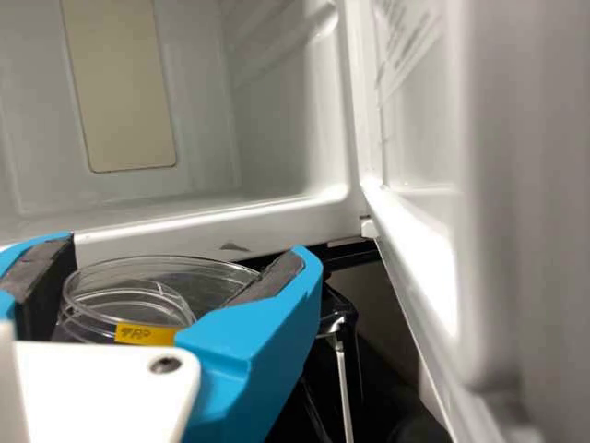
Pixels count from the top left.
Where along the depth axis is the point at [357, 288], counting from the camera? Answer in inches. 18.4 in.
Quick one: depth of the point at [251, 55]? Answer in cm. 47.5 cm.
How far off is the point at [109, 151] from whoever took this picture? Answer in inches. 19.9 in.
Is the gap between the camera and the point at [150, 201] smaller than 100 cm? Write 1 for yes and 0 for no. 1
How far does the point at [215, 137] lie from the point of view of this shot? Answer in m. 0.548 m.
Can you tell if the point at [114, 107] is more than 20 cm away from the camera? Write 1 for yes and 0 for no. 1
